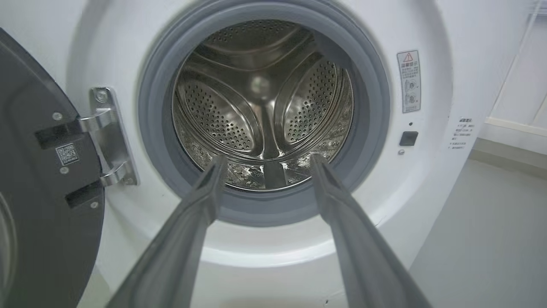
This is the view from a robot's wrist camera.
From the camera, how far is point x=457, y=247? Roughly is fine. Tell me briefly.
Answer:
It's roughly 70cm from the lens.
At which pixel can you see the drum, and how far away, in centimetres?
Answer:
x=265, y=98, 69cm
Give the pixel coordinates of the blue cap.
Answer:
I don't see a blue cap.
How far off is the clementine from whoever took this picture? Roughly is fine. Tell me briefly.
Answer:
The camera can't see the clementine from here.
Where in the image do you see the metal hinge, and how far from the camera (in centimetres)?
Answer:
x=109, y=137, 27cm
